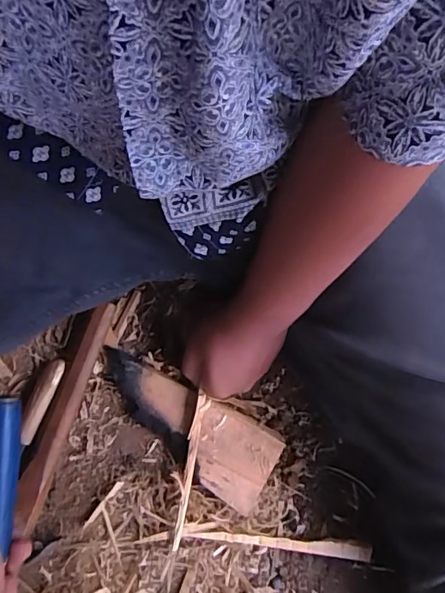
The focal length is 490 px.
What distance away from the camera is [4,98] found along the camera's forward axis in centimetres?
30.7

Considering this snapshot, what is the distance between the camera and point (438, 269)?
364 millimetres

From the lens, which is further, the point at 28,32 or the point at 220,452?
the point at 220,452

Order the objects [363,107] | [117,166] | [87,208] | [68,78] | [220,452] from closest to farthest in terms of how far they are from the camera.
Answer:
[363,107]
[68,78]
[117,166]
[87,208]
[220,452]

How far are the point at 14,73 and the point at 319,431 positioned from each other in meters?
0.43

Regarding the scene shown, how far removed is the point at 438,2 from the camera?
0.18 m

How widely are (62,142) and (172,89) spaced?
0.497 feet

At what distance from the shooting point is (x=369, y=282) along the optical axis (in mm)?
385

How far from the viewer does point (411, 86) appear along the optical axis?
210mm

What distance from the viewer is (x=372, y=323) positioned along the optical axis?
1.259 feet

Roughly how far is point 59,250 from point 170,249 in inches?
3.71

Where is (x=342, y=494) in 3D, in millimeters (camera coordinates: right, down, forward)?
(129, 213, 524)

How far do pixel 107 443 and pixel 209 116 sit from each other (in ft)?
1.31

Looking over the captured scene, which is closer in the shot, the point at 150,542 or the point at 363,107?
the point at 363,107

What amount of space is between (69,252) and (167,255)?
0.281 ft

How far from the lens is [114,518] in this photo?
50.7 centimetres

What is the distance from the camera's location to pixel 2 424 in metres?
0.32

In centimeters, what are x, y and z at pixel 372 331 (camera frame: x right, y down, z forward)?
(11.8, 2.7, 38.4)

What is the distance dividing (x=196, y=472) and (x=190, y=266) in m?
0.21

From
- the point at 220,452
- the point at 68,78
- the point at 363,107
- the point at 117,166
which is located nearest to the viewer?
the point at 363,107

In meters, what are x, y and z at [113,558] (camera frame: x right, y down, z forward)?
(-0.113, 0.273, 0.505)

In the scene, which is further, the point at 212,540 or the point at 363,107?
the point at 212,540

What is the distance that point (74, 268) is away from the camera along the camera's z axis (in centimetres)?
40.5
